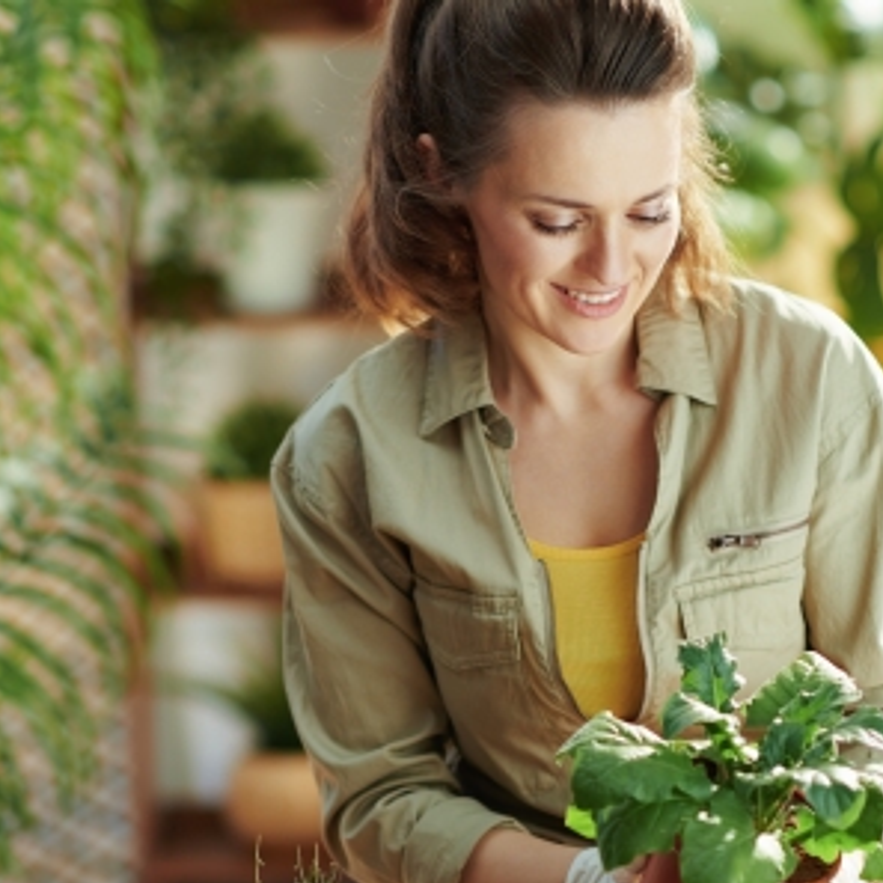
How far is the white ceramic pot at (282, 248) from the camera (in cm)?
430.1
